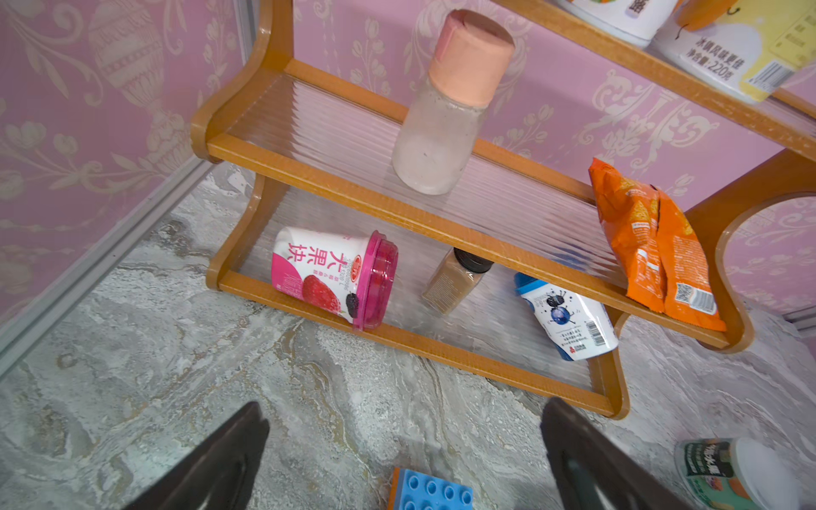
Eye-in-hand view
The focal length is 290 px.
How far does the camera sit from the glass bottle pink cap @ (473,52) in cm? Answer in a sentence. The camera is 17.2 centimeters from the glass bottle pink cap @ (473,52).
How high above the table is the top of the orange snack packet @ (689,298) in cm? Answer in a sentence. It reaches 19.2 centimeters.
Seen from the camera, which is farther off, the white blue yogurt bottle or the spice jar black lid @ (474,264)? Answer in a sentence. It's the white blue yogurt bottle.
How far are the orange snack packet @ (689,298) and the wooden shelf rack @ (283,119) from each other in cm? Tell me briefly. Somewhere around 39.8 centimeters.
